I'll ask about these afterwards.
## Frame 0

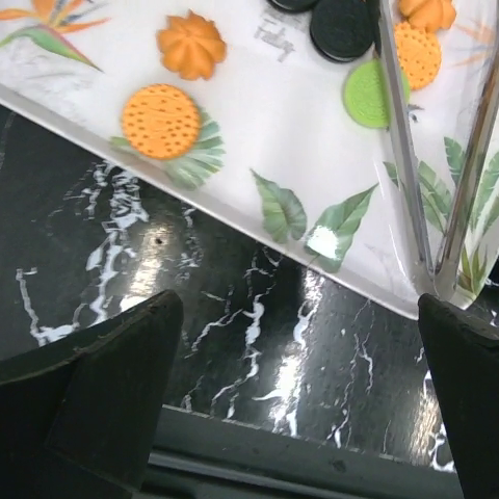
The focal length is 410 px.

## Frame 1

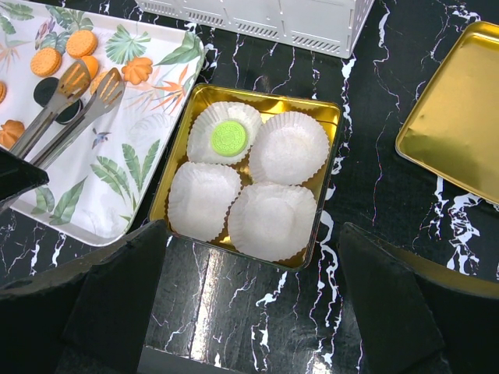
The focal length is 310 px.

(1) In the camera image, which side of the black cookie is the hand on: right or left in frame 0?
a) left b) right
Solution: a
